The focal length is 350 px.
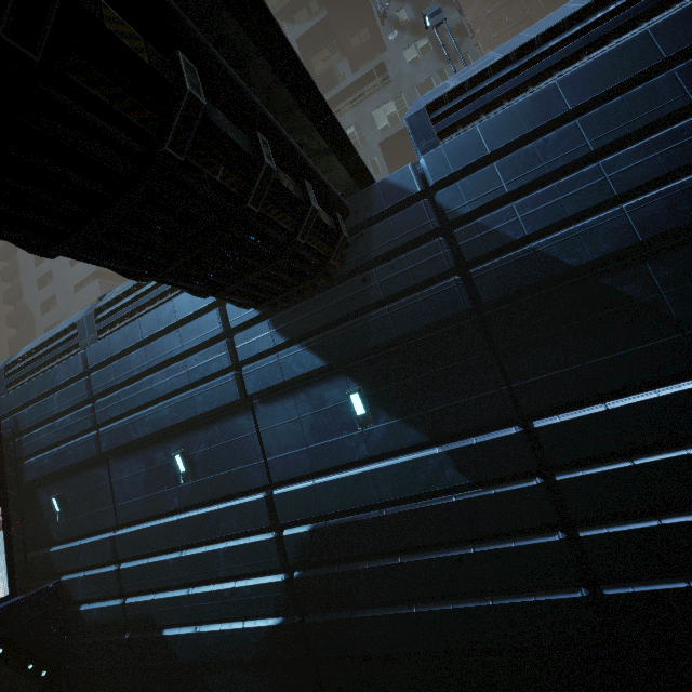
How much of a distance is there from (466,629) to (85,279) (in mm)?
43046

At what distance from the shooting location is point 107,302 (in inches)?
470

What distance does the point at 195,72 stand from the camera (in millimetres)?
3824

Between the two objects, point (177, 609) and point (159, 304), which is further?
point (159, 304)

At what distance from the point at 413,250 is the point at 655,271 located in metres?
4.25

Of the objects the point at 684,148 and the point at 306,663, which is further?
the point at 306,663

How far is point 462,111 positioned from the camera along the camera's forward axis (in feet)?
25.3

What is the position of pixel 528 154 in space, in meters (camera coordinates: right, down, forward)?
(3.53, -3.72, 6.70)

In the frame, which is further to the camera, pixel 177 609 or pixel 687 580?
pixel 177 609

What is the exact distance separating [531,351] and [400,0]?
29389 millimetres

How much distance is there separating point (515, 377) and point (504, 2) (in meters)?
60.4

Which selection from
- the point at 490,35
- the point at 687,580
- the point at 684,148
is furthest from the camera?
the point at 490,35

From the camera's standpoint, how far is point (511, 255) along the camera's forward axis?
6684mm

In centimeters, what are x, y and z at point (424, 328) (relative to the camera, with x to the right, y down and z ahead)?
(165, -38, 728)

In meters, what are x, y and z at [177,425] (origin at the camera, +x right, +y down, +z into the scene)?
(-4.79, 2.26, 9.86)

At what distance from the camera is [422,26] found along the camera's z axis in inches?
906

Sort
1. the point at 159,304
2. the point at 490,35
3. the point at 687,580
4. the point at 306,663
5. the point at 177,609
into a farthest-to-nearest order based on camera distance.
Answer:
the point at 490,35 > the point at 159,304 > the point at 177,609 > the point at 306,663 > the point at 687,580

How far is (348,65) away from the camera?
26781 mm

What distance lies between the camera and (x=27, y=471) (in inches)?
492

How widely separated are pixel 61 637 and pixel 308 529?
32.1 feet

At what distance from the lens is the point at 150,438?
412 inches

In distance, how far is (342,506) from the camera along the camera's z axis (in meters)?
7.67

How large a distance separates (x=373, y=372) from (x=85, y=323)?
10.9 metres
